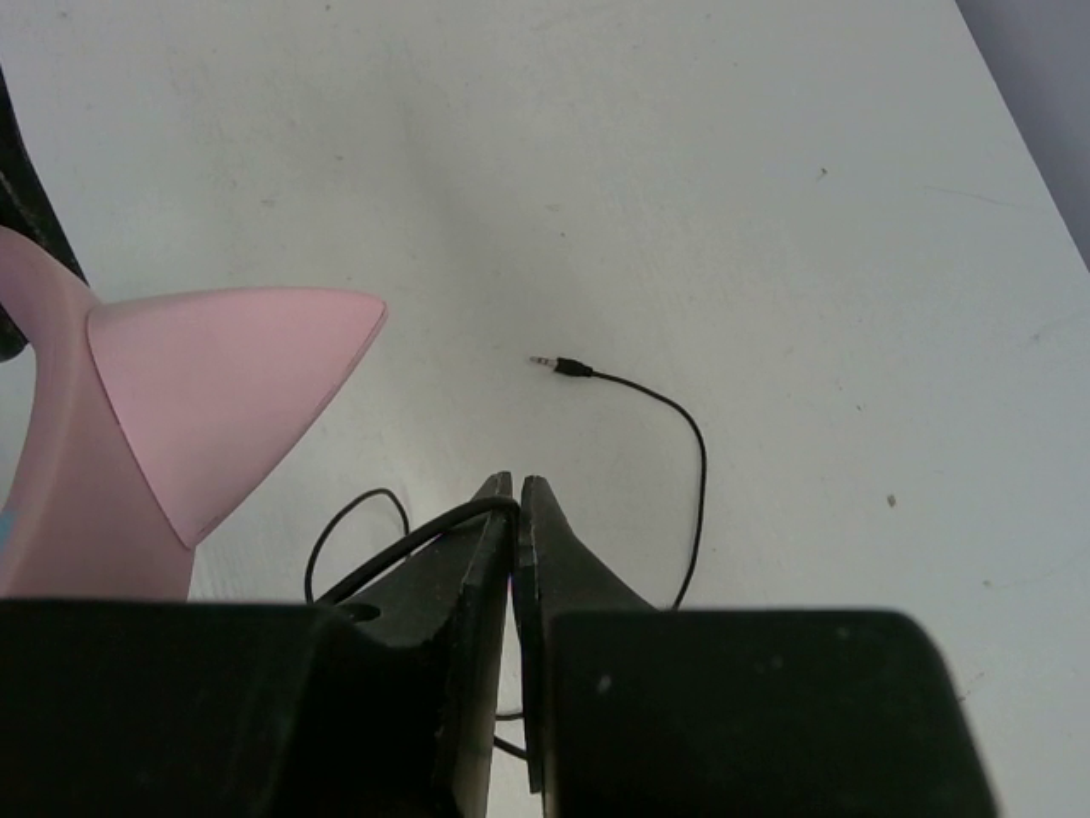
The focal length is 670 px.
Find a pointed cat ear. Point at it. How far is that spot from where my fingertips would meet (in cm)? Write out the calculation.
Where the fingertips would meet: pixel (517, 493), depth ≈ 14.9 cm
Pointed cat ear: pixel (217, 379), depth ≈ 10.3 cm
Forward = object depth − fingertip depth = 10.3 − 14.9 = -4.6 cm
Right of the fingertips ≈ -4.5 cm
Down from the fingertips ≈ -2.3 cm
Total distance = √(forward² + right² + down²) = √((-4.6)² + (-4.5)² + (-2.3)²) = 6.8 cm
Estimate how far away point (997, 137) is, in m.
0.454
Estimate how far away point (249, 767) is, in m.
0.029
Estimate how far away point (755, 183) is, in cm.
40.5
